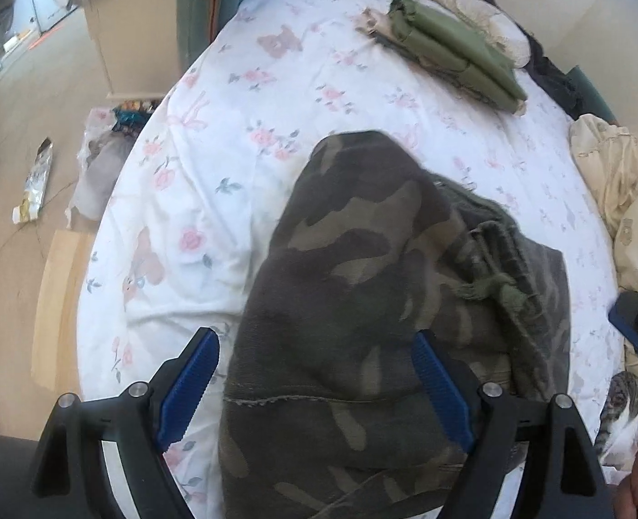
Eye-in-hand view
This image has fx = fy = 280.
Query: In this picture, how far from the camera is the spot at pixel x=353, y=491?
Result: 13.4 centimetres from the camera.
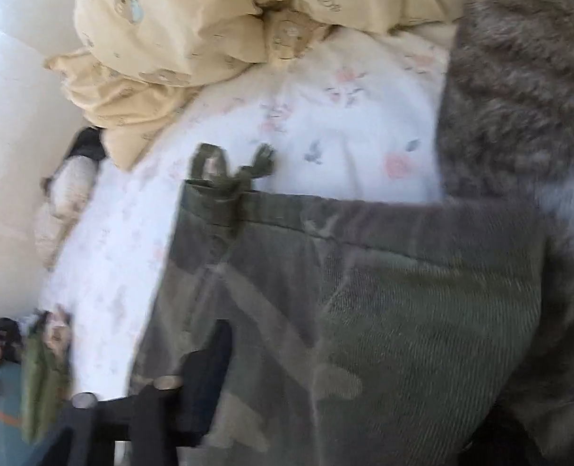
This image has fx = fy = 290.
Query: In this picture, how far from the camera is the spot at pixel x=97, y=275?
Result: 40.9 centimetres from the camera.
